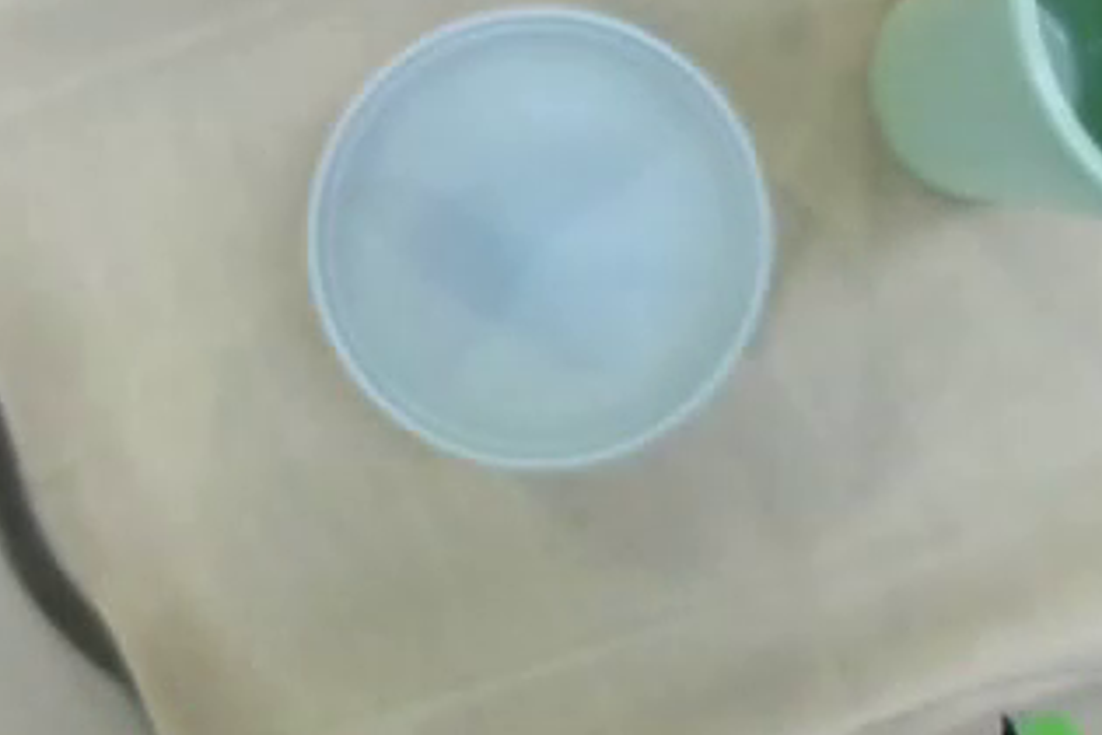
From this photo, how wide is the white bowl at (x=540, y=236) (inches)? 4.8in
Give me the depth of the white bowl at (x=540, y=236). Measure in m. 0.337m
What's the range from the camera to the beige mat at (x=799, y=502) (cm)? 37.6cm
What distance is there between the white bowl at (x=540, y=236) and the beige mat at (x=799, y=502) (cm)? 11.6cm
